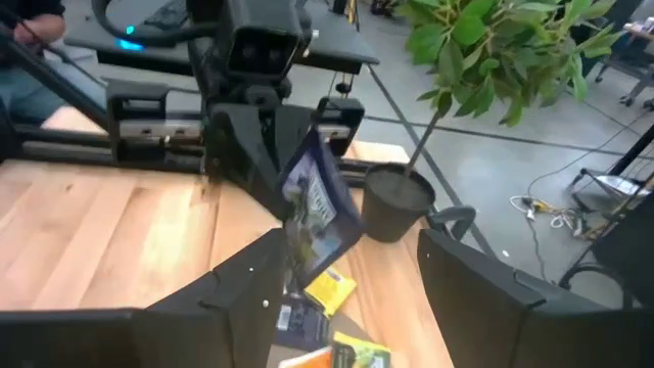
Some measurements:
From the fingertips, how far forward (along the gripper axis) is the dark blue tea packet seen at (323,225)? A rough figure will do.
roughly 4 cm
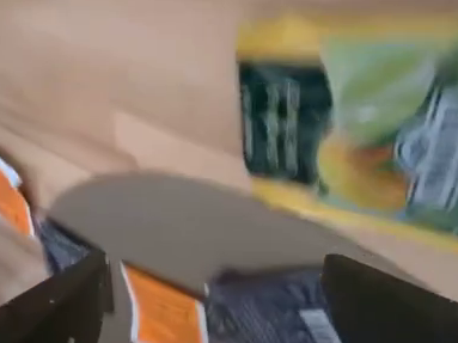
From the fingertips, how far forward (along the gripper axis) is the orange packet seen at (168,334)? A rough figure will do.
roughly 12 cm
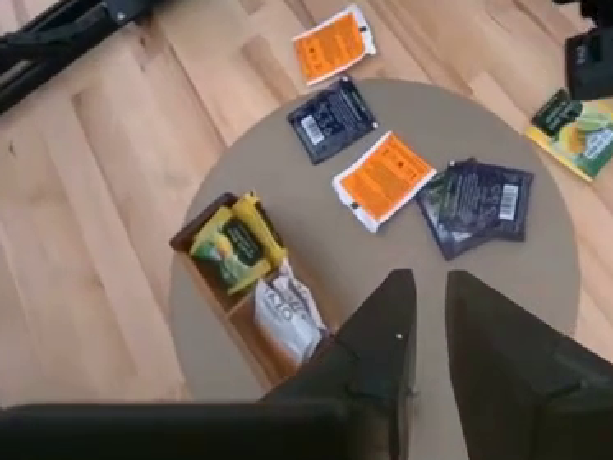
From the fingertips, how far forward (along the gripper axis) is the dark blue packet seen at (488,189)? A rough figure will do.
roughly 35 cm
